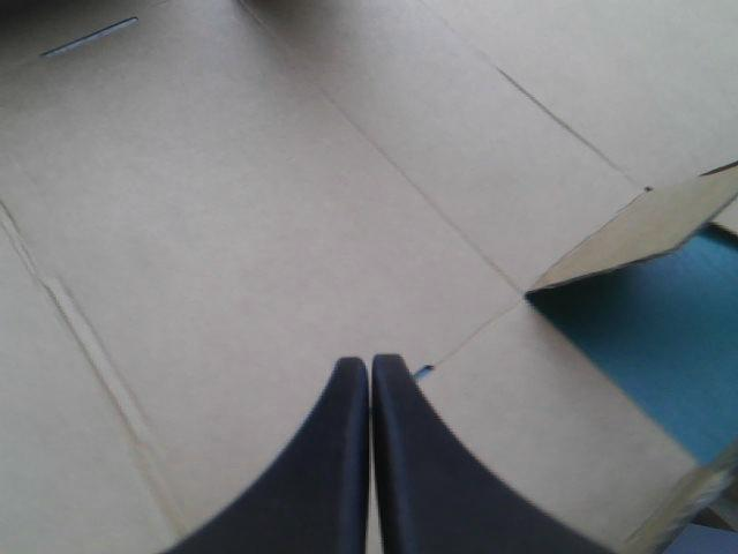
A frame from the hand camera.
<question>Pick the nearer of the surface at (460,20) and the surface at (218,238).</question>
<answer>surface at (218,238)</answer>
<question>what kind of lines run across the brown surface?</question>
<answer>straight creases or fold lines</answer>
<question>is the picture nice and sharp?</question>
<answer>no, it's a bit soft and blurry</answer>
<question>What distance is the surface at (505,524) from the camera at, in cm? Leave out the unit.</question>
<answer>6.2</answer>
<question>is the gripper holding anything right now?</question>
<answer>no, doesn't look like it</answer>
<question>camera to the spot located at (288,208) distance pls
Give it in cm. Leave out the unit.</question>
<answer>28.6</answer>
